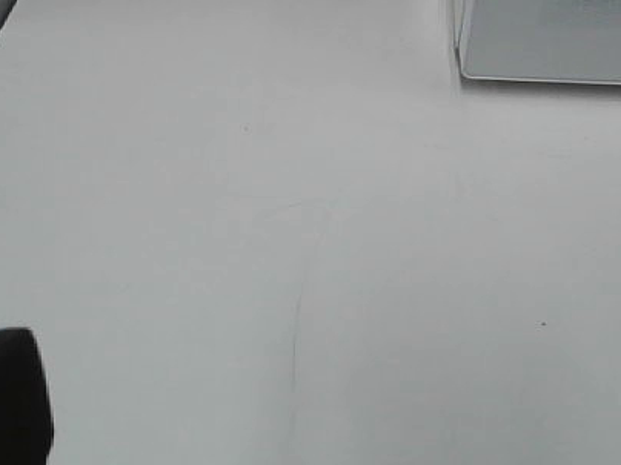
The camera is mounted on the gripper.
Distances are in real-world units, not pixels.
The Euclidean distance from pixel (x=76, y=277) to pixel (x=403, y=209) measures nineteen centimetres.
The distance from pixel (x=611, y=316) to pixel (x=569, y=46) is eighteen centimetres.
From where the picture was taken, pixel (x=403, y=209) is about forty-six centimetres away.
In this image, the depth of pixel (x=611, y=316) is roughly forty-one centimetres.
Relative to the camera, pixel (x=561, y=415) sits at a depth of thirty-eight centimetres.
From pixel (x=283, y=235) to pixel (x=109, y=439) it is fifteen centimetres.
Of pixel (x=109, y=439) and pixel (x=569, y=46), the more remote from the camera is pixel (x=569, y=46).
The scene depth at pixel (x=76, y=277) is forty-four centimetres.
